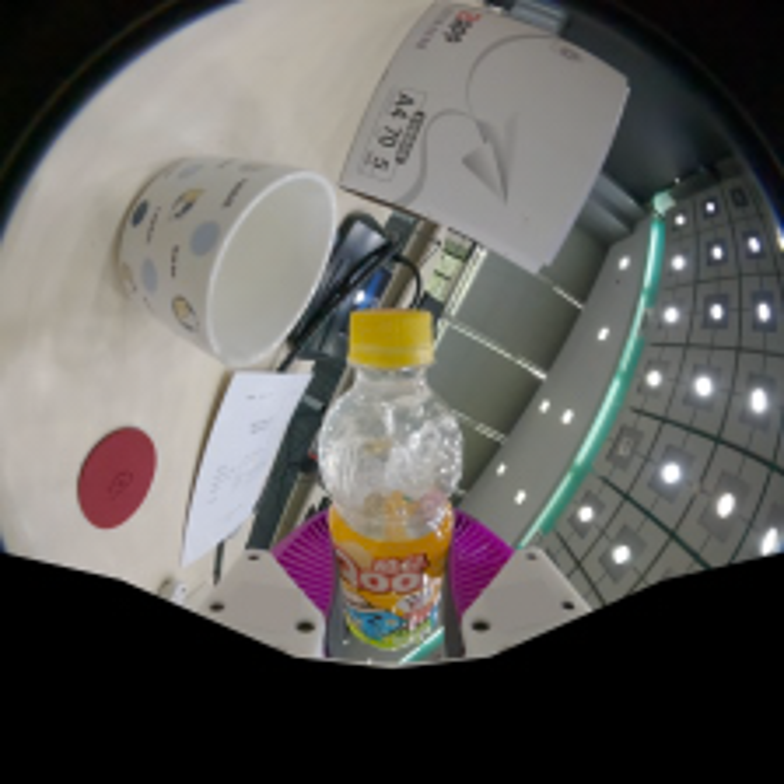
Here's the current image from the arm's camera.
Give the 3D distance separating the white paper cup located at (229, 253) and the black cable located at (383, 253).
~26.2 centimeters.
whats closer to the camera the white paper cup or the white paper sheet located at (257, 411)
The white paper cup.
